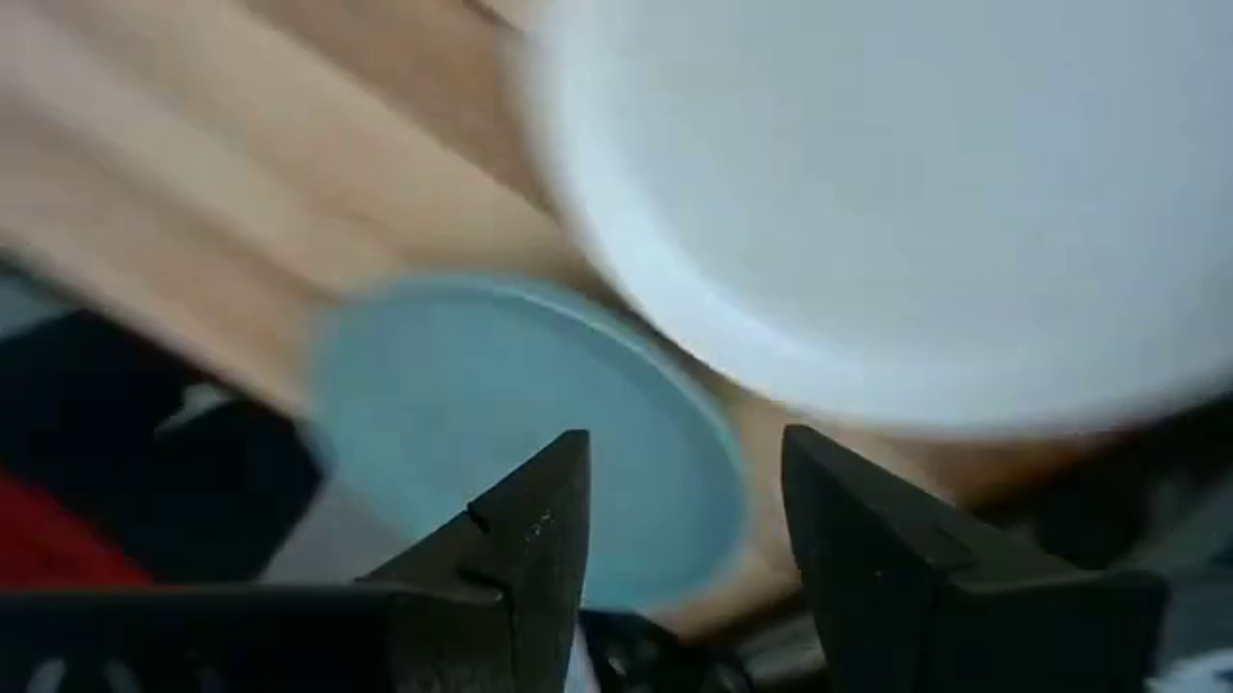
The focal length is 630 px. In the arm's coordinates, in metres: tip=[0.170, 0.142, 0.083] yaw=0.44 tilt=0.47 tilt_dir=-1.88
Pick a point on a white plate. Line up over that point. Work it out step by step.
White plate: at (867, 193)
Spot straight below the gripper: (765, 237)
Error right in the image ≈ 0.022 m
Error up in the image ≈ 0.015 m
Image right, in the arm's axes = (cos(yaw), sin(yaw)) = (cos(0.44), sin(0.44)) = (0.905, 0.426)
Image up, in the arm's axes = (-sin(yaw), cos(yaw)) = (-0.426, 0.905)
Move = error right × image right + error up × image up = 0.022 × (0.905, 0.426) + 0.015 × (-0.426, 0.905) = (0.014, 0.023) m
Goal = tip + move = (0.170, 0.142) + (0.014, 0.023) = (0.184, 0.165) m
Distance to move = √(0.014² + 0.023²) = 0.027 m
Already lined up (within 0.02 m)? 0.027 ≥ 0.02, so no
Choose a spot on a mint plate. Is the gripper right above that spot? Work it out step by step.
Mint plate: at (503, 414)
Spot straight below the gripper: (765, 237)
Error right in the image ≈ -0.088 m
Error up in the image ≈ -0.092 m
Image right, in the arm's axes = (cos(yaw), sin(yaw)) = (cos(0.44), sin(0.44)) = (0.905, 0.426)
Image up, in the arm's axes = (-sin(yaw), cos(yaw)) = (-0.426, 0.905)
Move = error right × image right + error up × image up = -0.088 × (0.905, 0.426) + (-0.092) × (-0.426, 0.905) = (-0.040, -0.121) m
Goal = tip + move = (0.170, 0.142) + (-0.040, -0.121) = (0.130, 0.021) m
Distance to move = √((-0.040)² + (-0.121)²) = 0.127 m
Lined up (within 0.02 m)? 0.127 ≥ 0.02, so no
